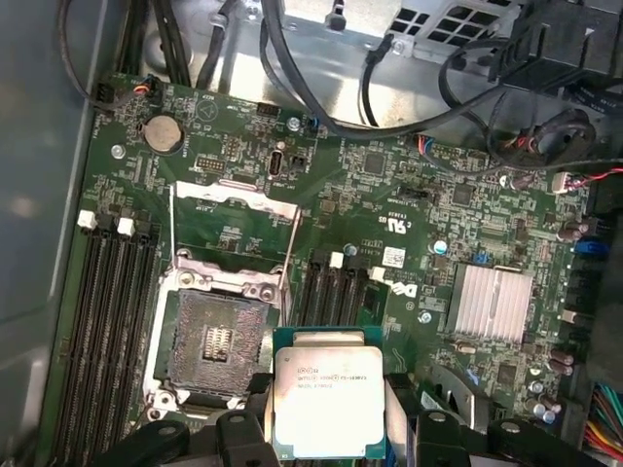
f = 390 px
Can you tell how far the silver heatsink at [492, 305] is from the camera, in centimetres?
23.0 cm
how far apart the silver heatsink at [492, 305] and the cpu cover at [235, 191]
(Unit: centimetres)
16.7 cm
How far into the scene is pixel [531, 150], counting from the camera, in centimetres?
23.7 cm
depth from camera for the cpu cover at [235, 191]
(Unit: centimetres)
22.5 cm
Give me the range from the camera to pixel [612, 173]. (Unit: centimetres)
23.7 cm
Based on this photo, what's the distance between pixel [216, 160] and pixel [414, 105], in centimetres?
13.0 cm
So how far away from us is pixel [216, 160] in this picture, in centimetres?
22.3 cm
